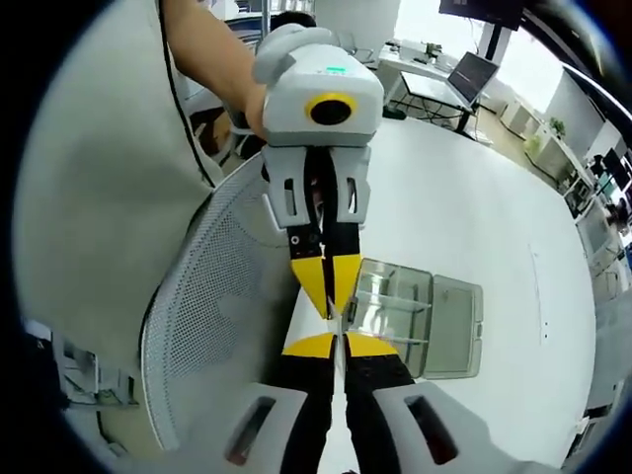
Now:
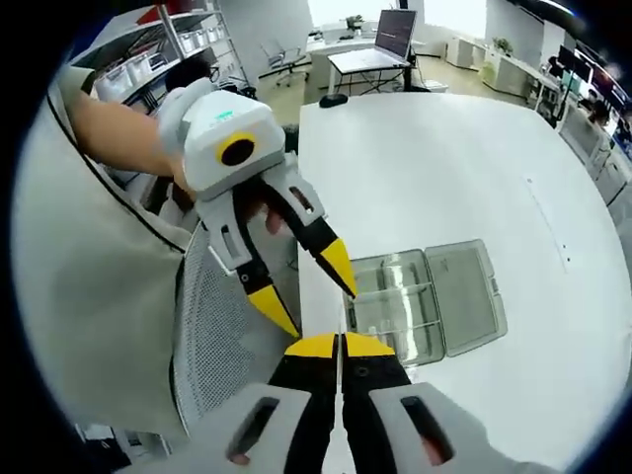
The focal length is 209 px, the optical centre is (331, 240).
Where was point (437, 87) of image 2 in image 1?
[483, 140]
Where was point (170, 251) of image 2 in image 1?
[201, 180]
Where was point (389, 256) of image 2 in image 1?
[401, 268]
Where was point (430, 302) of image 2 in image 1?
[422, 322]
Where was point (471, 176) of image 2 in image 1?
[489, 229]
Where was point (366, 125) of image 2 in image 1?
[413, 148]
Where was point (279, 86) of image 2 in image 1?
hidden
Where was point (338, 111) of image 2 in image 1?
[392, 124]
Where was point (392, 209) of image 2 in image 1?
[413, 230]
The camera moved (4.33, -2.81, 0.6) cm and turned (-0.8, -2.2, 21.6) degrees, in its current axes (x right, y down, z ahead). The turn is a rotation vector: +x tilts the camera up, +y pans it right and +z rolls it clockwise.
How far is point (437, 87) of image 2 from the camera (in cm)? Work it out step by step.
Match in image 1: (483, 140)
Lens distortion: too large to triangulate
Depth by eye: about 157.9 cm
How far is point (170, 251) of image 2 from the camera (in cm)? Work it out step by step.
Match in image 1: (201, 180)
Lens distortion: too large to triangulate
Depth by eye: about 20.7 cm
